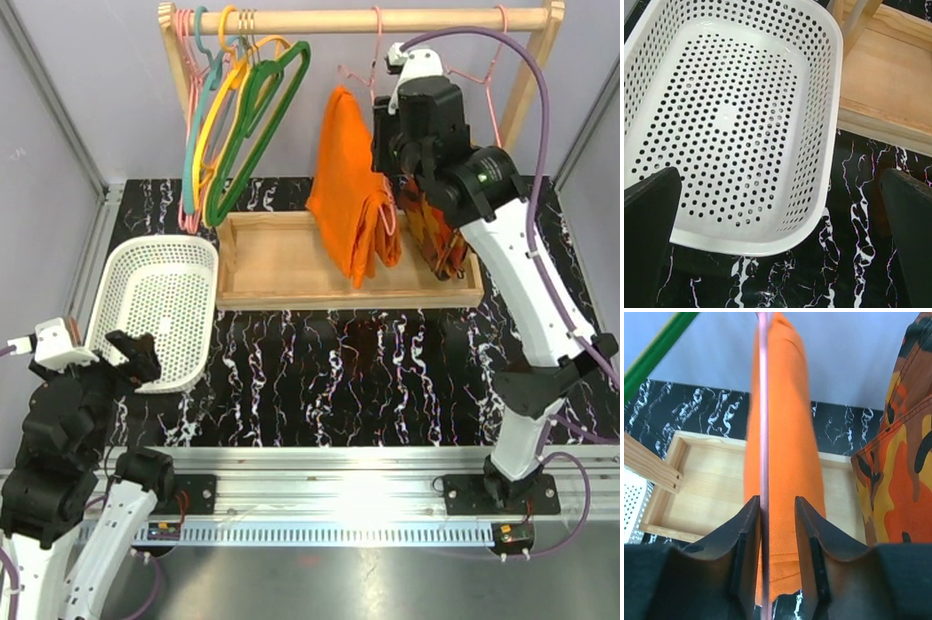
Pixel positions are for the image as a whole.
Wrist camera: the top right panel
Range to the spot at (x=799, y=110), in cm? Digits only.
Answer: 48.4
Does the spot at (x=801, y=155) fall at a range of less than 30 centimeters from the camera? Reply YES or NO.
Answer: NO
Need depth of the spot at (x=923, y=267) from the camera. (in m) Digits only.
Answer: 0.110
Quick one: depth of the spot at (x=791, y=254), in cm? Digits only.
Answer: 40.8
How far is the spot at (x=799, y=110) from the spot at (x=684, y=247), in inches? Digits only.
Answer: 9.2
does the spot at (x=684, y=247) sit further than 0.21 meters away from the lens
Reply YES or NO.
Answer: YES
